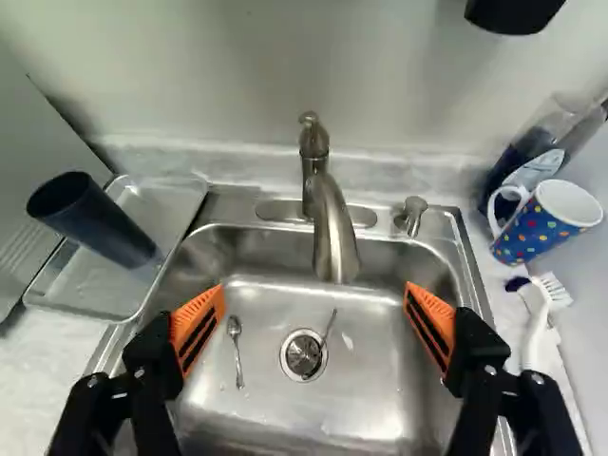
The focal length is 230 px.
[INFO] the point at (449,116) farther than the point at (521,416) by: 0.291 m
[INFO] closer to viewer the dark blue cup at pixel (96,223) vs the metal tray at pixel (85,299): The dark blue cup
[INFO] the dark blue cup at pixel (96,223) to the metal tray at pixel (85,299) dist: 0.190 m
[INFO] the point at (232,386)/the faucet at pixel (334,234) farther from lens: The point at (232,386)
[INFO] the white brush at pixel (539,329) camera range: 0.336 m
